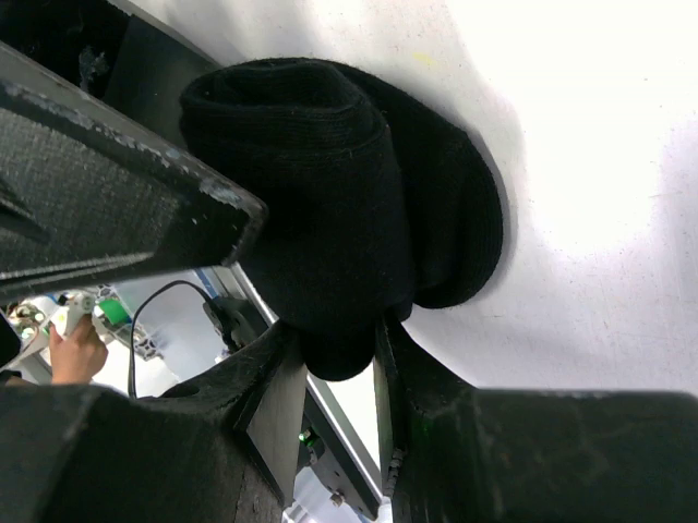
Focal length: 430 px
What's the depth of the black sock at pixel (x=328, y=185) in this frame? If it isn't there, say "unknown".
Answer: 8.7 cm
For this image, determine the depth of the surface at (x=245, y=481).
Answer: 6.6 cm
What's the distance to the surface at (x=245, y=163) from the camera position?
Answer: 8.3 cm
